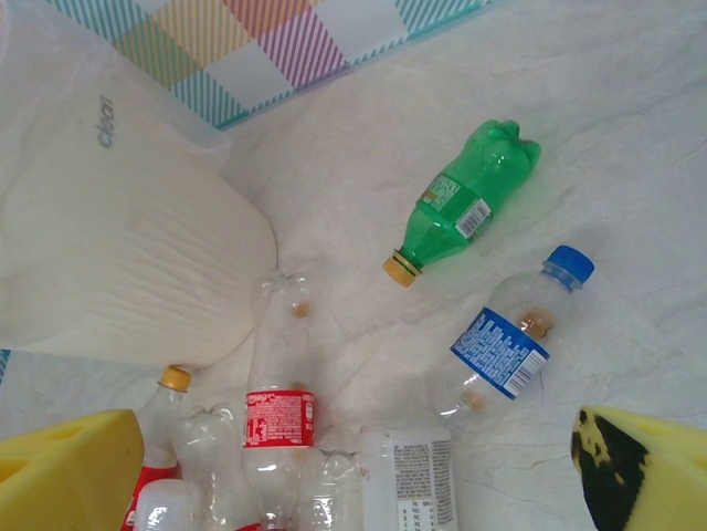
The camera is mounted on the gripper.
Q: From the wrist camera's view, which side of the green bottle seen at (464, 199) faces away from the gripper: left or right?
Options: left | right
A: right
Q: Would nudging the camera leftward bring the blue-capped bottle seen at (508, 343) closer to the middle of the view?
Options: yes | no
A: no
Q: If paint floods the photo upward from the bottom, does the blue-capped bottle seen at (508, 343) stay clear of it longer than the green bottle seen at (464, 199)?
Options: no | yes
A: no
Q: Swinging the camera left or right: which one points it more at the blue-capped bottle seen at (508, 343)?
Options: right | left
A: right
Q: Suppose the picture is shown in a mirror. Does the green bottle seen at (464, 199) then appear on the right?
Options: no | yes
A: no
